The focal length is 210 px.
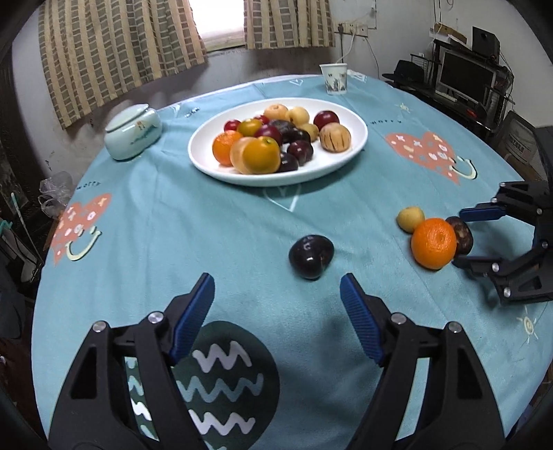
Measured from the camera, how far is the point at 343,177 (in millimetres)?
232

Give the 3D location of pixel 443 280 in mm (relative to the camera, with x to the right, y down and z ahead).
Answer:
(149, 54, 141)

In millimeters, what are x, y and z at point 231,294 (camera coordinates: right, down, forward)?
(-35, 59, 156)

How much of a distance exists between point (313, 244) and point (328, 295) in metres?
0.04

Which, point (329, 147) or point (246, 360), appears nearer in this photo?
point (246, 360)

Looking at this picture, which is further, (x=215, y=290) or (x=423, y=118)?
(x=423, y=118)

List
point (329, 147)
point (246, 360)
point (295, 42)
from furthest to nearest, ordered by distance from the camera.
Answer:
1. point (295, 42)
2. point (329, 147)
3. point (246, 360)

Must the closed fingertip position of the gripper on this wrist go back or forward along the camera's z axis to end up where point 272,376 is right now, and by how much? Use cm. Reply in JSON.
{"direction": "back", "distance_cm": 1.8}

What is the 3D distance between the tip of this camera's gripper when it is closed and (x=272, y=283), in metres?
0.03

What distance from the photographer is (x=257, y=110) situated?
1.170 ft

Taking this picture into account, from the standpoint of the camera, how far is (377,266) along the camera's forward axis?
0.16m

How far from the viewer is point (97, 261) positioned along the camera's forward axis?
0.592 ft

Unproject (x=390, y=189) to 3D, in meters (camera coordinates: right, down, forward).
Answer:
(0.130, -0.034, 0.216)

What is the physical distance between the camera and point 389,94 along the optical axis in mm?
438

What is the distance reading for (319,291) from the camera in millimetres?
153

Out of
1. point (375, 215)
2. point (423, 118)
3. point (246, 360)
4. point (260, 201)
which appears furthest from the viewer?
point (423, 118)

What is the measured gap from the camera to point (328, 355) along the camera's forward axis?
4.69 inches

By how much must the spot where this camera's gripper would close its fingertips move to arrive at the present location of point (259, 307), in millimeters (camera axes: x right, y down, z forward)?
(-13, 31, 17)

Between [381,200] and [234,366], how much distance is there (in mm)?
204

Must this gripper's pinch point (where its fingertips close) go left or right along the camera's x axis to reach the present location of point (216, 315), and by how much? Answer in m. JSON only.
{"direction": "left", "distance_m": 0.045}

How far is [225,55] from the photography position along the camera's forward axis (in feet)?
2.65

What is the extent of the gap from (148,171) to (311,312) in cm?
30.7

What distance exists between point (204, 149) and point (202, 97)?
38.3 cm

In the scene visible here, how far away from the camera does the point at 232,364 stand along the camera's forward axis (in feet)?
0.39

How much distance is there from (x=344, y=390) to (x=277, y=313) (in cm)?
7.6

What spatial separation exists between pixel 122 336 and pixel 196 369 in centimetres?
7.8

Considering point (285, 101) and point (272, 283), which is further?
point (285, 101)
